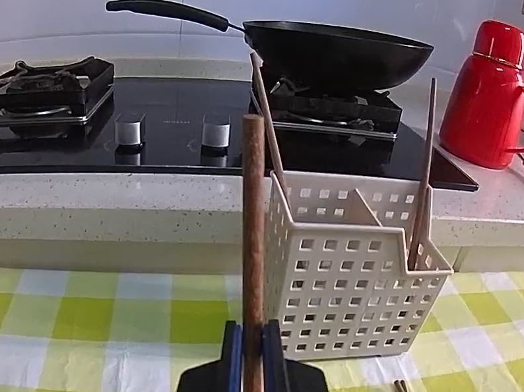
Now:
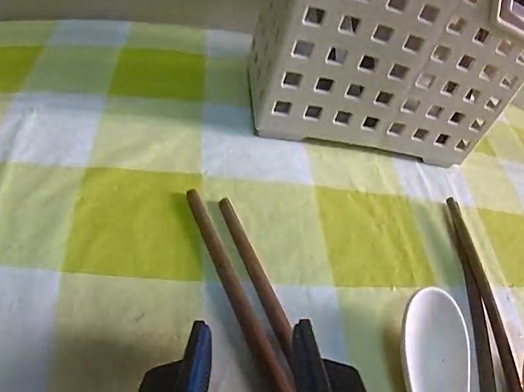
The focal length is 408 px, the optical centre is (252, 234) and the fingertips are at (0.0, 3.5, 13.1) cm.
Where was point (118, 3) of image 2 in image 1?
[160, 260]
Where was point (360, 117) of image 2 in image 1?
[330, 344]
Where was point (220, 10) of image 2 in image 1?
[233, 262]
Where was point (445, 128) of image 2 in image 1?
[389, 336]
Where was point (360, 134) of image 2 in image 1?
[333, 352]
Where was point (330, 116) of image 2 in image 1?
[312, 347]
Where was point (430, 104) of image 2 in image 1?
[375, 327]
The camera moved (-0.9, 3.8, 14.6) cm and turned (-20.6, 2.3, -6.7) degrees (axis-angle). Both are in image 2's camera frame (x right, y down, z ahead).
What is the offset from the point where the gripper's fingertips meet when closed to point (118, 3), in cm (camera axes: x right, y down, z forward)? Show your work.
Same point in image 1: (160, 260)
Lens distortion: too large to triangulate
Depth by eye ≈ 25.5 cm
Right of the camera ≈ -9.9 cm
Down from the camera ≈ -17.1 cm
Offset = (right, down, depth) - fingertips = (-9.9, -17.1, 25.5) - (0.0, 3.5, 13.1) = (-9.9, -20.6, 12.4) cm
Is that point where the fingertips would close? no
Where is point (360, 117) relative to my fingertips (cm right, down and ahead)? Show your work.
Same point in image 1: (330, 344)
Lens distortion: too large to triangulate
Depth by eye ≈ 20.7 cm
Right of the camera ≈ 5.8 cm
Down from the camera ≈ -6.3 cm
Offset = (right, down, depth) - fingertips = (5.8, -6.3, 20.7) - (0.0, 3.5, 13.1) = (5.8, -9.8, 7.6) cm
Is that point where the fingertips would close? no
